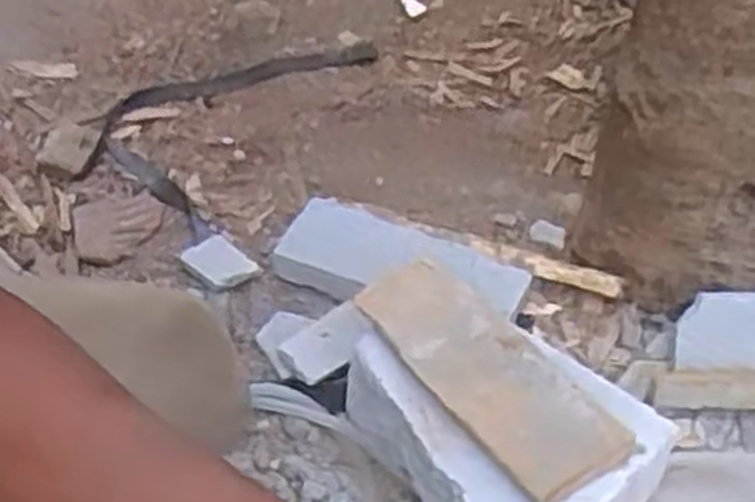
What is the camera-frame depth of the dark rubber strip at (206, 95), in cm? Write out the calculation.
Edges: (72, 179), (377, 51)
Actual size across the line of sight ~ 33.3 cm
Size in pixels = sqrt((377 - 72)**2 + (179 - 51)**2) = 331 px
Focal length ~ 990 px
Distance = focal length * actual size / size in pixels = 990 * 33.3 / 331 = 99.6 cm
